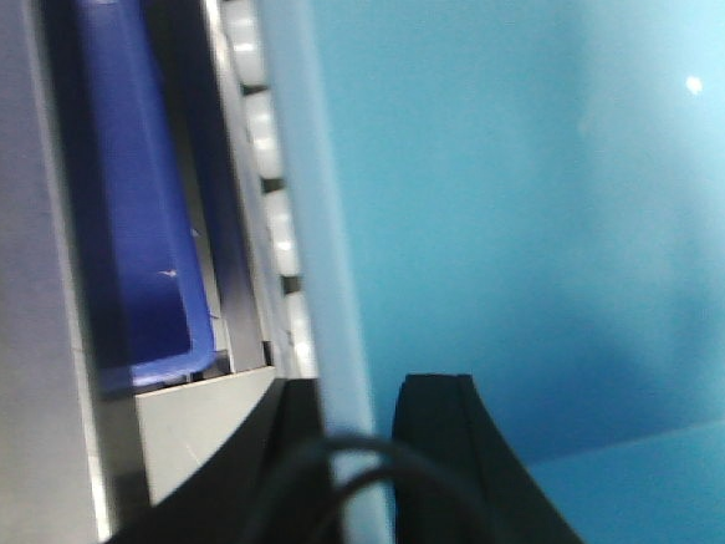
How far back from the lens is point (526, 120)?
It's 19.4 centimeters away.
Let me know the depth of point (465, 417).
Estimated at 9.4 centimeters.
I want to know how far point (258, 143) is from the camera.
It's roughly 22.9 centimeters from the lens.
Q: distance between point (434, 80) and point (256, 45)?
I get 7.3 centimeters.
Which would the camera see as farther away: point (434, 80) or point (256, 45)?
point (256, 45)
